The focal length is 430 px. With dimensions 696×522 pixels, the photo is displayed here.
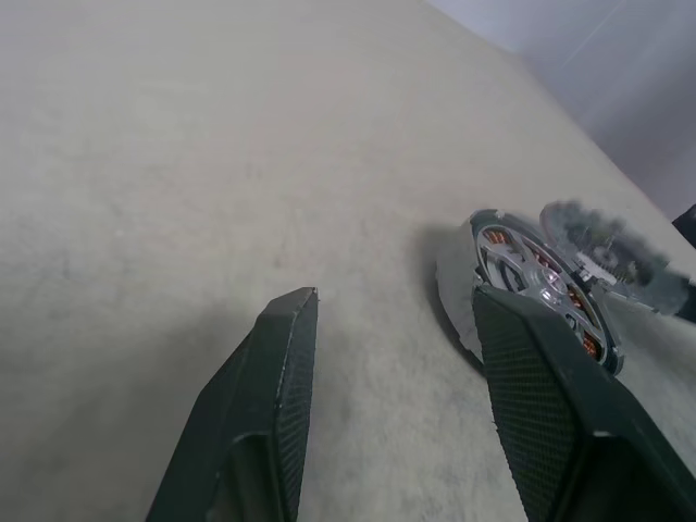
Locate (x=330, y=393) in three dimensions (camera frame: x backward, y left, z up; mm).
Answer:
(-129, 6, -40)

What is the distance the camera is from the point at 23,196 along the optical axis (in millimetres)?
120

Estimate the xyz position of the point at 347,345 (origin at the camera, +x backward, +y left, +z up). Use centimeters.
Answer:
(-14.4, 0.1, -2.8)

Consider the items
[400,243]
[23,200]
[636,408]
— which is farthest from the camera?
[400,243]

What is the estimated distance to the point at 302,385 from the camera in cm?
8.4

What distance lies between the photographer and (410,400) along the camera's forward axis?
14.2cm

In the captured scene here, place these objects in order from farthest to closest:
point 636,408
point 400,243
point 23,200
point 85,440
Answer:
point 400,243, point 23,200, point 85,440, point 636,408

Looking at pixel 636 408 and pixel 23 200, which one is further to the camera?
pixel 23 200

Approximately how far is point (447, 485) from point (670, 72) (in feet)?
3.462

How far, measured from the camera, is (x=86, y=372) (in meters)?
0.100

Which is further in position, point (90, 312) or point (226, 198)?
point (226, 198)

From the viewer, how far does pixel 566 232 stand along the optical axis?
0.221 meters

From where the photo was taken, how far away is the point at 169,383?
108mm

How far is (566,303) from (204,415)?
0.178 metres

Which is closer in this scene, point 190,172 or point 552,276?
point 190,172

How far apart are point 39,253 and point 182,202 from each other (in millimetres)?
47

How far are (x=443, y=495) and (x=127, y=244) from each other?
0.120 metres

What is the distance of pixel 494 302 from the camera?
9.3 centimetres

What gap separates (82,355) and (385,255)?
0.120m

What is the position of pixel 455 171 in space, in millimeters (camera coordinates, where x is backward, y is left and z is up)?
(-284, -69, 60)

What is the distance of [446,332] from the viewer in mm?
173

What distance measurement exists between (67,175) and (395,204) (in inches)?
5.50

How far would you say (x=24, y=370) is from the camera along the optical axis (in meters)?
0.094
